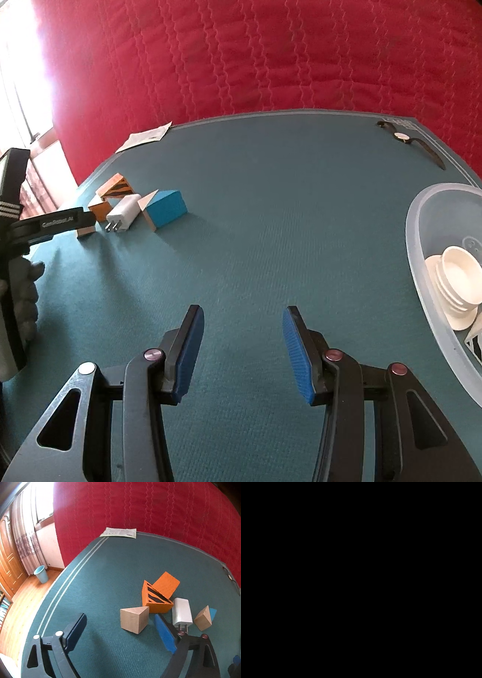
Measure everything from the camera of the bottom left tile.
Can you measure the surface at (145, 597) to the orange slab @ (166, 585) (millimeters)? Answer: Approximately 35 mm.
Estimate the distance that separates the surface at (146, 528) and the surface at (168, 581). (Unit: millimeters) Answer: Roughly 380 mm.
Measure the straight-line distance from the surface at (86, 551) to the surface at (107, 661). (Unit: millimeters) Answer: Estimated: 283 mm.
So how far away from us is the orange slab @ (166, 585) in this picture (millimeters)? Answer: 122 mm.
